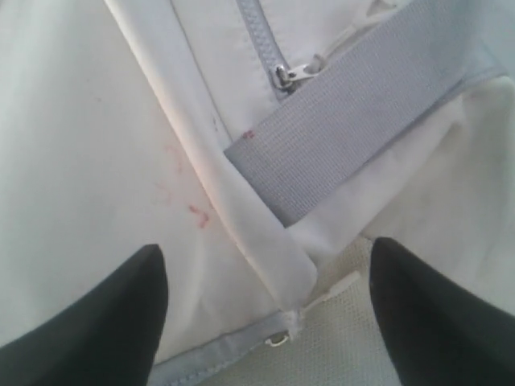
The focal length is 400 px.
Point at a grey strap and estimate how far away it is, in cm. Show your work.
Location: (419, 59)
Edge pixels: (338, 57), (395, 137)
Apparent size = √((395 − 338)² + (137 − 57)²) = 98 px
Real size ≈ 3.7 cm
Depth = focal length × real size ÷ apparent size = 400 × 3.7 ÷ 98 = 15.1 cm
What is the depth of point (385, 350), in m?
0.19
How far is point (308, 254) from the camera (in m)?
0.15
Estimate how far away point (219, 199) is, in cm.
12.6
